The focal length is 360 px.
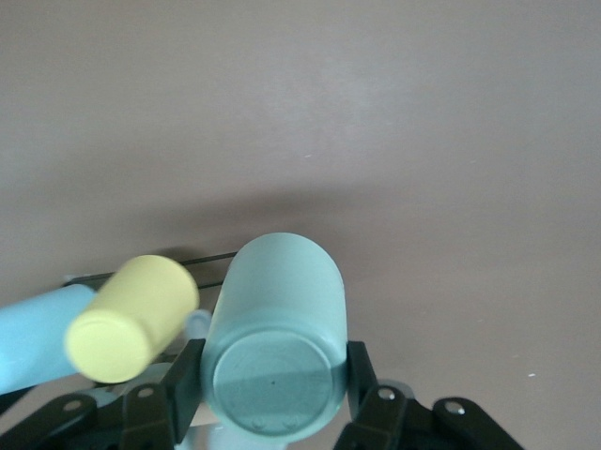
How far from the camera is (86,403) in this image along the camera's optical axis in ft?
0.350

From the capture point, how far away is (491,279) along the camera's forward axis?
403mm

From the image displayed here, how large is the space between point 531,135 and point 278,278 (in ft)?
1.139

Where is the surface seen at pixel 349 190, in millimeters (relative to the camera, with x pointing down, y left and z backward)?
(-37, -49, -380)

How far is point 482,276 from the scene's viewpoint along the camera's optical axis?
402 millimetres

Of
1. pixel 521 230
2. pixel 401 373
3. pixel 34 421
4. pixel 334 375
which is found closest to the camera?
pixel 34 421

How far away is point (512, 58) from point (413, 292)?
0.258 m

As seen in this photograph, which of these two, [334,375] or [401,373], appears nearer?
[334,375]

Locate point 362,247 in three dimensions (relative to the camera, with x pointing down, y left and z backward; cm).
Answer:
(2.2, -6.5, -39.3)

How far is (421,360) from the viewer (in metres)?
0.421

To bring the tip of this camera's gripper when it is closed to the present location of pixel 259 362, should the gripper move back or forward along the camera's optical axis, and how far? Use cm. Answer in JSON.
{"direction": "back", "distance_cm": 3.4}

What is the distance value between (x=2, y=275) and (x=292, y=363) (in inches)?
16.39

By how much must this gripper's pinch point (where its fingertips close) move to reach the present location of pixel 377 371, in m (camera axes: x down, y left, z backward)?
(0.110, -0.098, -0.259)

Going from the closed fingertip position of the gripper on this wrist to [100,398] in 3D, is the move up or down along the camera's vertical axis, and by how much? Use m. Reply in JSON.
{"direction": "down", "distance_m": 0.047}

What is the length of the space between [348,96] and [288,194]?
11.5 cm

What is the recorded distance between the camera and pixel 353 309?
0.407 m

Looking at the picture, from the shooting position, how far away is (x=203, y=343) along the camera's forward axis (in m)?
0.152

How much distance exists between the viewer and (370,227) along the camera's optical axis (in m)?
0.388

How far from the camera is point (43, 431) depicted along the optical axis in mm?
96

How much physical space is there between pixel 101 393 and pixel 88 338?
0.139 ft

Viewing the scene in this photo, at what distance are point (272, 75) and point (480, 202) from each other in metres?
0.252

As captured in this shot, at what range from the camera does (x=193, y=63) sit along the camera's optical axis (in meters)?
0.352

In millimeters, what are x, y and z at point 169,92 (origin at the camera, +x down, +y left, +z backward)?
(-133, 132, -357)

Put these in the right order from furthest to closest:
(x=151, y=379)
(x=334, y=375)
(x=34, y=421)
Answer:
(x=151, y=379)
(x=334, y=375)
(x=34, y=421)

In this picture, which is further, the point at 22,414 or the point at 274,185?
the point at 22,414

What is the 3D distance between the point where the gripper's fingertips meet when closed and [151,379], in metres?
0.163
